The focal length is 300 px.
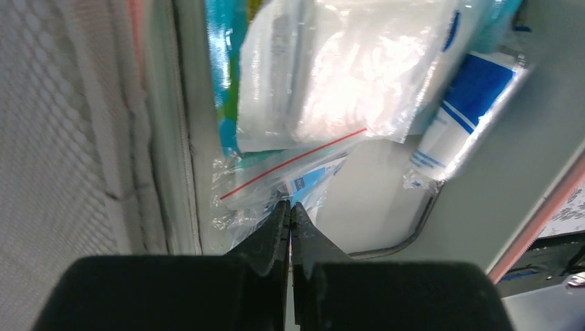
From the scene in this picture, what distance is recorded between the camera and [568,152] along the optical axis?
0.545 feet

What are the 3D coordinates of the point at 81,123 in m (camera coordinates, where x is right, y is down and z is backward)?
(-0.053, -0.011, -0.073)

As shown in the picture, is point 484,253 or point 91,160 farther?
point 484,253

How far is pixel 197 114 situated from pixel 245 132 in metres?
0.033

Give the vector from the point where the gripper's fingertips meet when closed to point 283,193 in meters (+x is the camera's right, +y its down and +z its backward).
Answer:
(-0.003, -0.005, -0.016)

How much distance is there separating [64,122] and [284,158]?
0.109 meters

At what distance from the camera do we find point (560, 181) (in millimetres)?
173

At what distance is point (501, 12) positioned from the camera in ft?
0.559

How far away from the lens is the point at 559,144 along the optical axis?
0.557ft

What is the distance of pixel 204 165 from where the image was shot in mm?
191

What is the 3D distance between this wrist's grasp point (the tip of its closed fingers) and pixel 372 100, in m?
0.070

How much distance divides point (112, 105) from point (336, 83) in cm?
9.9

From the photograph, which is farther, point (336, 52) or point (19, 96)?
point (336, 52)

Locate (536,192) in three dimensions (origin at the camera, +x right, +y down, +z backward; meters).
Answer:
(0.152, 0.015, -0.183)

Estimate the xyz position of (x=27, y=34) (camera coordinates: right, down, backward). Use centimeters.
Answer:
(-5.7, -2.9, -6.3)

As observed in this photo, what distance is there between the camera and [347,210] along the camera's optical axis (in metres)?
0.251

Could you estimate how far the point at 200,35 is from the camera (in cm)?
14.0

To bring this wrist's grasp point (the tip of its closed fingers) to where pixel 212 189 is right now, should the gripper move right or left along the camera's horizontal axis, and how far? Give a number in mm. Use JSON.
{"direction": "left", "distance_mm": 54}

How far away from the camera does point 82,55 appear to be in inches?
2.50

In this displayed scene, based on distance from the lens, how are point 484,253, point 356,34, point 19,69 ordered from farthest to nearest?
point 484,253
point 356,34
point 19,69

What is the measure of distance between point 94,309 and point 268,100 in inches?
4.84

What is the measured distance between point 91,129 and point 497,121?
0.235 m

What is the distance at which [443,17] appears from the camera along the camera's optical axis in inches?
5.72

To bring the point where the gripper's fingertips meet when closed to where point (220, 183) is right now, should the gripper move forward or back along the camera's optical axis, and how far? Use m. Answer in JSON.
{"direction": "forward", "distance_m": 0.050}

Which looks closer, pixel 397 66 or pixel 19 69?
pixel 19 69

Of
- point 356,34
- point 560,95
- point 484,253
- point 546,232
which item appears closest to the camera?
point 356,34

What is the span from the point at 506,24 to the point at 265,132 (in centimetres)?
15.7
